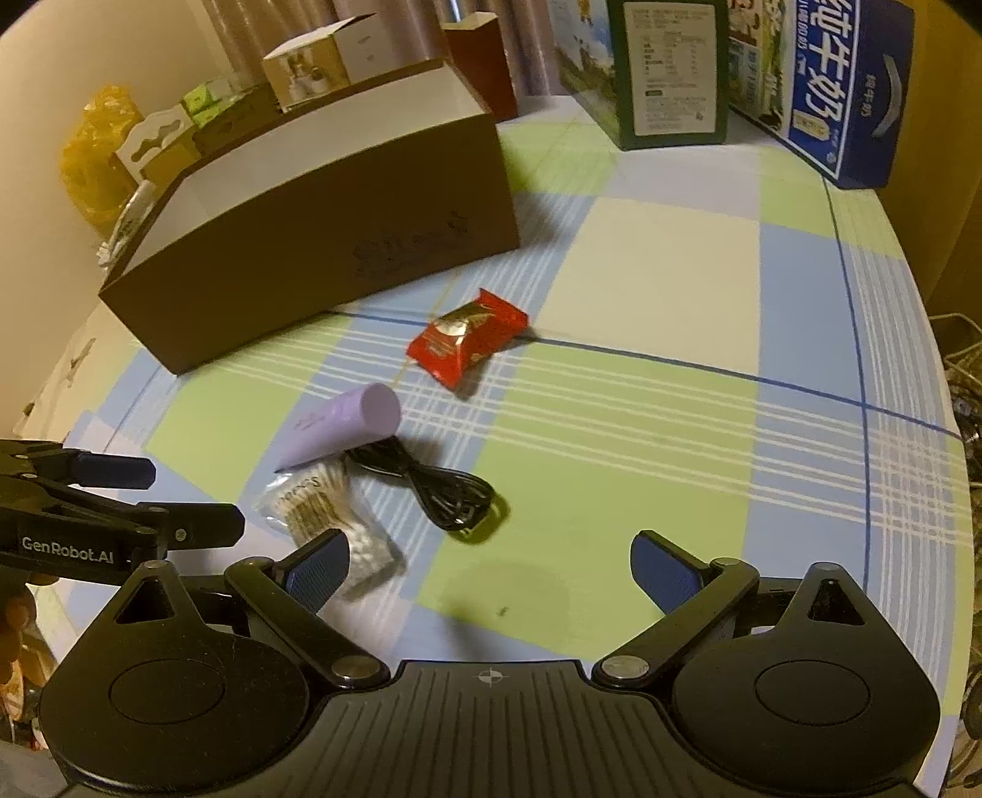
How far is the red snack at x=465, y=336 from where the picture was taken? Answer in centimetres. 27.3cm.
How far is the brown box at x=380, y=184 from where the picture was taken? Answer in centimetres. 27.3cm.
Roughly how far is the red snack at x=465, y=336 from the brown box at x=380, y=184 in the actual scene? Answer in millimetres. 124mm.
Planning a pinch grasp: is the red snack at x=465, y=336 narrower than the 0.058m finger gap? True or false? True.
